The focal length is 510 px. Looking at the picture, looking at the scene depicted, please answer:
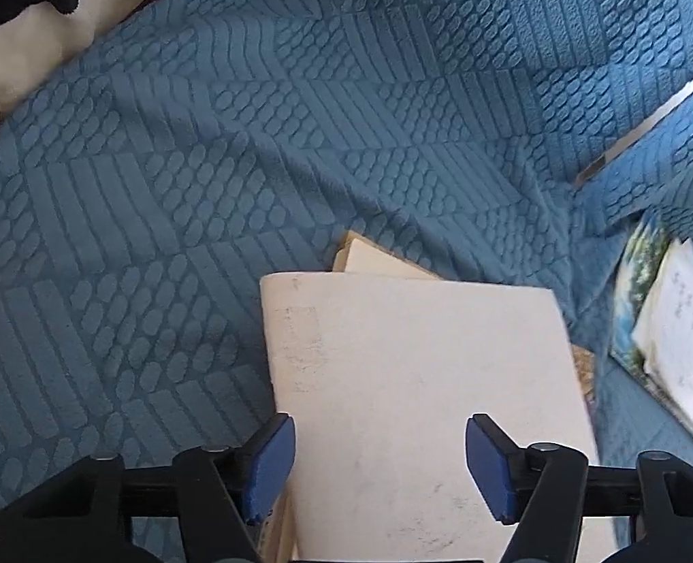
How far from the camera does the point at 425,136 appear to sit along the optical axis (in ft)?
1.132

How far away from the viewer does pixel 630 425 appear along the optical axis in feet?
1.047

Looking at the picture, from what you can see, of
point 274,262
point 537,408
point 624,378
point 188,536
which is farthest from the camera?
point 624,378

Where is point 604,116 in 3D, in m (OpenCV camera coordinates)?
(0.197, -0.131, 0.346)

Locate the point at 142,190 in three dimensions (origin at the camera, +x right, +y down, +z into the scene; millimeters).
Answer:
(-98, -44, 229)

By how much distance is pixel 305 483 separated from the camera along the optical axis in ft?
0.553

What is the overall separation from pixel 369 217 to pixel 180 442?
15.4 centimetres

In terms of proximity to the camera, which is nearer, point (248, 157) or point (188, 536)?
point (188, 536)

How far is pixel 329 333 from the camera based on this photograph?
19.5 cm

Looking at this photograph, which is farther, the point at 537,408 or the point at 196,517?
the point at 537,408

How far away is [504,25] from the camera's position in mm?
330

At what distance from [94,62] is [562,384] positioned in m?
0.305

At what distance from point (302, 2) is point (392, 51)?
0.077 metres

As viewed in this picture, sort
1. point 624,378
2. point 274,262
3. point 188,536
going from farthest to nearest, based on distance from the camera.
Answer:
point 624,378
point 274,262
point 188,536

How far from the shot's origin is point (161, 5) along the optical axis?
28.1 centimetres

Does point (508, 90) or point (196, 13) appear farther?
point (508, 90)

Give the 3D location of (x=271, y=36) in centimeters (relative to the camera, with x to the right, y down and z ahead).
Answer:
(-5.2, -16.4, 31.2)

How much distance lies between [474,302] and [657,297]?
0.258 metres

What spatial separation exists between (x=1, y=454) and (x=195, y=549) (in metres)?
0.146

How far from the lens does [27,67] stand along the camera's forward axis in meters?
0.211

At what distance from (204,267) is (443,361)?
0.114 m

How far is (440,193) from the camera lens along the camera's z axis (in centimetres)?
32.5

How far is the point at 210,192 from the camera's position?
0.804 ft
